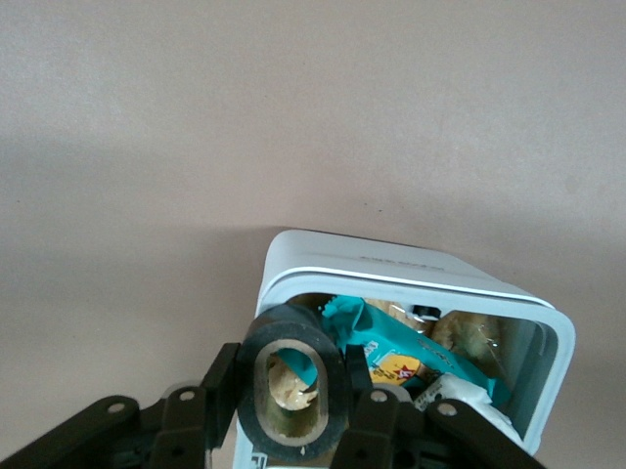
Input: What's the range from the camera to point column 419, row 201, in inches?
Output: It's 10.9 in away.
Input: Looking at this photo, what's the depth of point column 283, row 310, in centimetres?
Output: 15.2 cm from the camera.
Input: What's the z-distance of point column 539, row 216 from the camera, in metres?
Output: Somewhere near 0.291 m.
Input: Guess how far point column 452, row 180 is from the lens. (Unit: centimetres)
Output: It's 27.7 cm away.
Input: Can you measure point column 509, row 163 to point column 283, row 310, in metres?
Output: My estimate is 0.218 m.
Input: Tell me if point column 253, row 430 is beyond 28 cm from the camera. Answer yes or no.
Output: No
